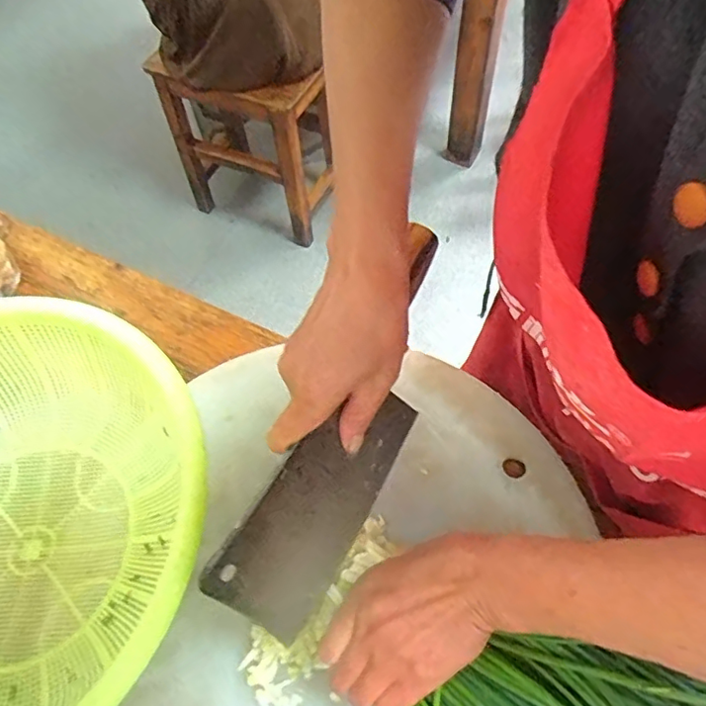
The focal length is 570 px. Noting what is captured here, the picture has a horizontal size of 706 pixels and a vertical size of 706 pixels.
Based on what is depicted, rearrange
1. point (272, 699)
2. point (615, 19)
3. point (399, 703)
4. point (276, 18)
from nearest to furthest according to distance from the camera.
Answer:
point (615, 19)
point (399, 703)
point (272, 699)
point (276, 18)

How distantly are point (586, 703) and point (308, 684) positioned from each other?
0.603ft

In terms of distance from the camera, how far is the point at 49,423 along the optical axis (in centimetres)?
48.0

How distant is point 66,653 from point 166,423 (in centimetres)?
17.2

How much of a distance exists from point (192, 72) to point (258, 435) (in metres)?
0.969

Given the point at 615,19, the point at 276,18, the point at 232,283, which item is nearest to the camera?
the point at 615,19

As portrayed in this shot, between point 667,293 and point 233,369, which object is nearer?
point 667,293

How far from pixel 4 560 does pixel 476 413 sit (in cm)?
39.5

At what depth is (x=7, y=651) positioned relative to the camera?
1.339 feet

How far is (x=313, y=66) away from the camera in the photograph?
4.027 ft

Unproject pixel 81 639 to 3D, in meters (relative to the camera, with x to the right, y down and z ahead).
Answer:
(-0.194, 0.204, 0.406)

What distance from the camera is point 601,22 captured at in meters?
0.187

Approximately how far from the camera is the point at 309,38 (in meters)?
1.192

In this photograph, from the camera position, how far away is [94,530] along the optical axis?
17.78 inches

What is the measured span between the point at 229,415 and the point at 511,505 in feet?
0.806

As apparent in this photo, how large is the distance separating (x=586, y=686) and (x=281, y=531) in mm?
200

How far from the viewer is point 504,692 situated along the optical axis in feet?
1.093

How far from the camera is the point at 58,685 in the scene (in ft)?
1.268

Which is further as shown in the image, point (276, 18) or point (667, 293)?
point (276, 18)

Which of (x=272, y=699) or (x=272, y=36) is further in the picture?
(x=272, y=36)

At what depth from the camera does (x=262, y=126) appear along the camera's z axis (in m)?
1.791

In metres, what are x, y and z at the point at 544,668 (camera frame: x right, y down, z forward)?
(0.114, 0.189, 0.339)

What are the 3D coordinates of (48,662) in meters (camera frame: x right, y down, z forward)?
(-0.213, 0.218, 0.399)
